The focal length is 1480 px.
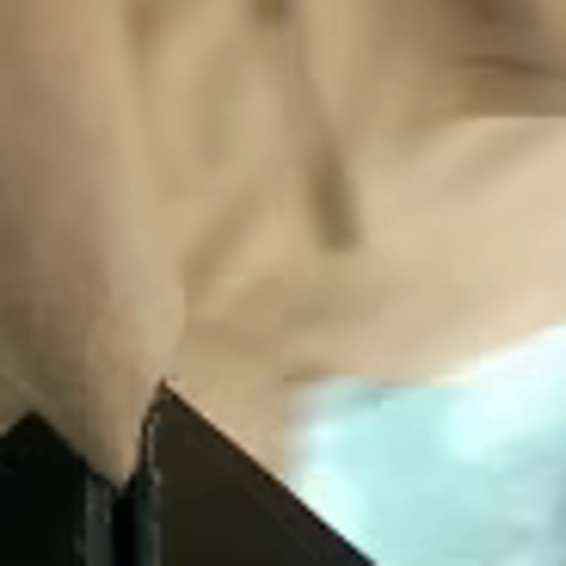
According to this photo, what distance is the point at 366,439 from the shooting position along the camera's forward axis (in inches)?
16.01

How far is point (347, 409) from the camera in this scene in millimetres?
385

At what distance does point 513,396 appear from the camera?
1.645 feet

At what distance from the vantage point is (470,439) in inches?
19.02

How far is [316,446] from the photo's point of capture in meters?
0.38

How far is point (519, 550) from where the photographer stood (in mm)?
594

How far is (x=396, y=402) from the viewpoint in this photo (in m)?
0.41

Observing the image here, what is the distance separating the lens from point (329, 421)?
1.240 feet
